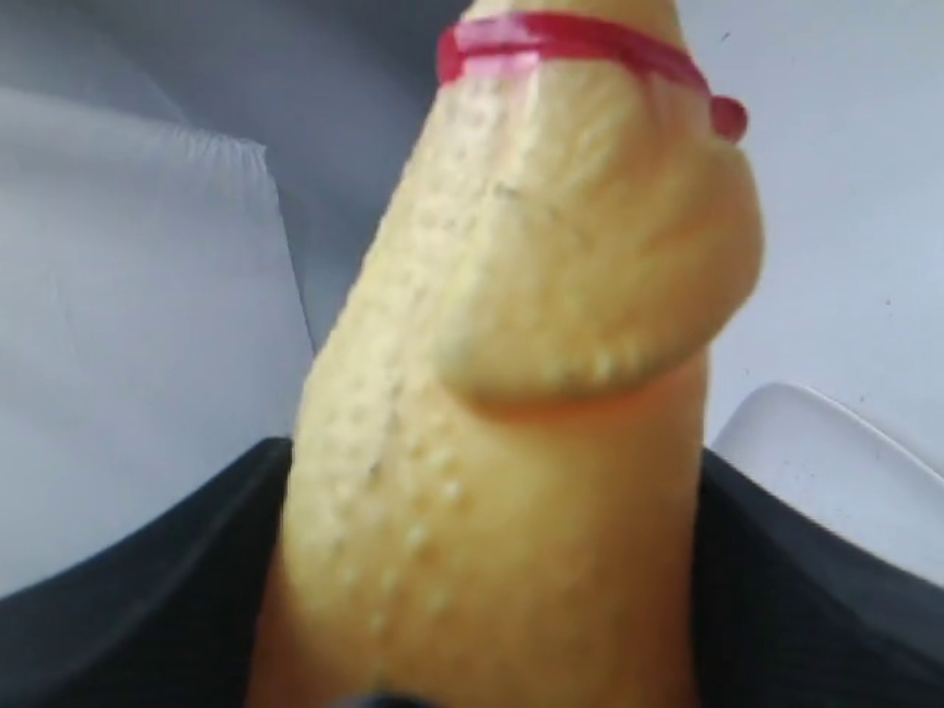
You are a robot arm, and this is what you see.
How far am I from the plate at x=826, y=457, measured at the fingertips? 29.0 cm.
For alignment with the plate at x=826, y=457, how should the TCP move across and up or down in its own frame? Right by 17.0 cm and down by 11.3 cm.
